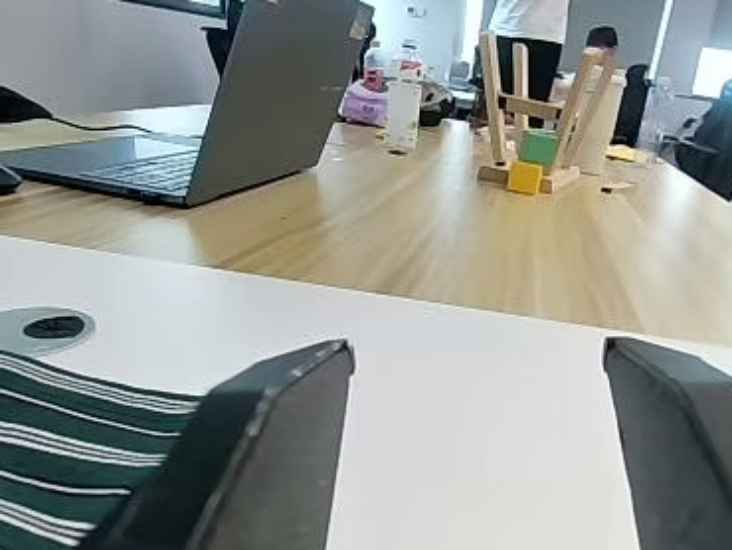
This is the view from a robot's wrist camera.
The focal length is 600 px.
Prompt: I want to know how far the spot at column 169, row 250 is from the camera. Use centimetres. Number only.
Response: 49.4

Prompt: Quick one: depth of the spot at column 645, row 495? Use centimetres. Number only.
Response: 7.5

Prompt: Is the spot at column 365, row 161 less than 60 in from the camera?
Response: Yes

